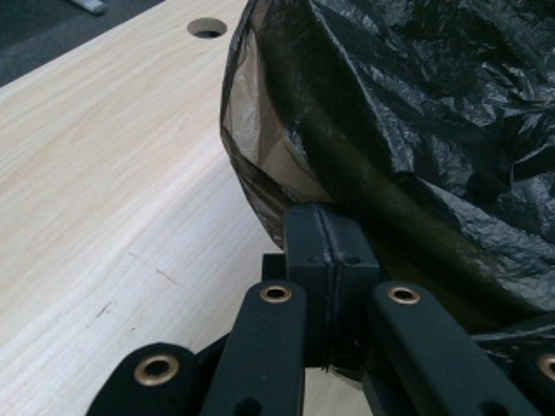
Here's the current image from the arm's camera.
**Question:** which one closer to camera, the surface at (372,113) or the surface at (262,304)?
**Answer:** The surface at (262,304) sits closer.

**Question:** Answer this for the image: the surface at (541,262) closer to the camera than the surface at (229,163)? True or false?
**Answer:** True.

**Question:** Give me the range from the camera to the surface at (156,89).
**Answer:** Approximately 15.8 inches.

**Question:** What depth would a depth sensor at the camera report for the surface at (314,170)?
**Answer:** The surface at (314,170) sits about 4.5 inches away.

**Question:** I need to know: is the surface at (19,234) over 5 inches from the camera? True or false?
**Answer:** True.

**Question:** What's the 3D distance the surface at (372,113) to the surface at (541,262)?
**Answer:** Approximately 2.2 inches.

